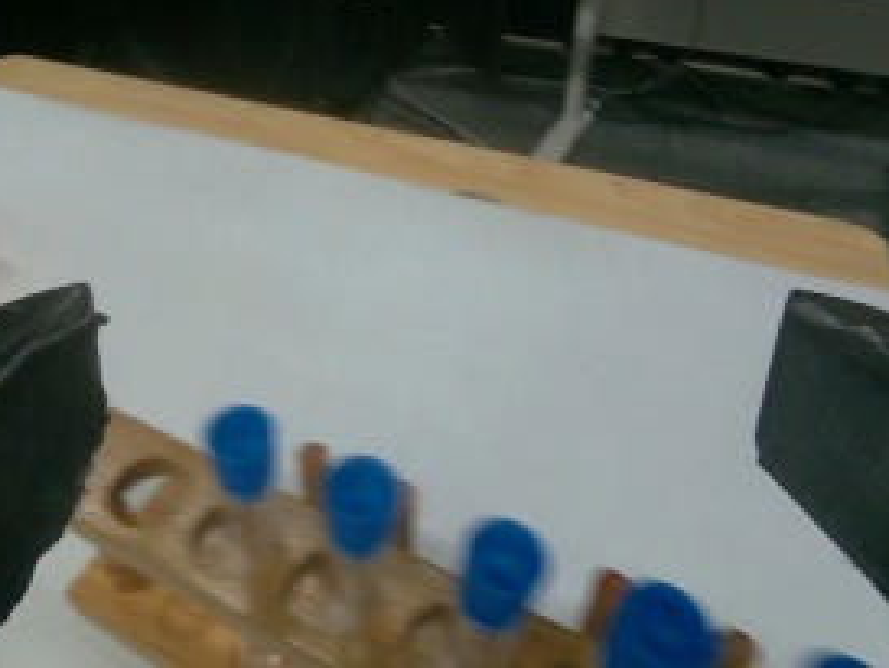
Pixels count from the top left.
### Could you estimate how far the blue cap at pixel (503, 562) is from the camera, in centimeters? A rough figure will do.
Depth: 13 cm.

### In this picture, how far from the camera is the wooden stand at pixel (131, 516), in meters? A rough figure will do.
Estimated at 0.19 m.

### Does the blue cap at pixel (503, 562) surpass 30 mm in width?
No.

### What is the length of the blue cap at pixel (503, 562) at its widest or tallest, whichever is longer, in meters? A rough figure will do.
Roughly 0.02 m at its longest.

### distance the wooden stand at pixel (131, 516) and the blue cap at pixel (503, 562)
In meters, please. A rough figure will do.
It's about 0.11 m.

